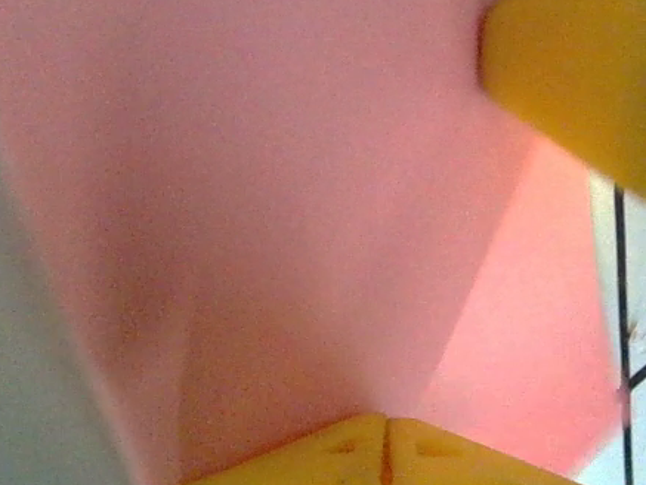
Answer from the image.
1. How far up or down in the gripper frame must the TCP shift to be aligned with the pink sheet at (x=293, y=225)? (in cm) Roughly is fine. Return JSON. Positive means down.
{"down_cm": -4}
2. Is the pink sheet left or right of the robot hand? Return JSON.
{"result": "left"}
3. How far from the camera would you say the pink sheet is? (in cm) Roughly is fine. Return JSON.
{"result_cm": 8}
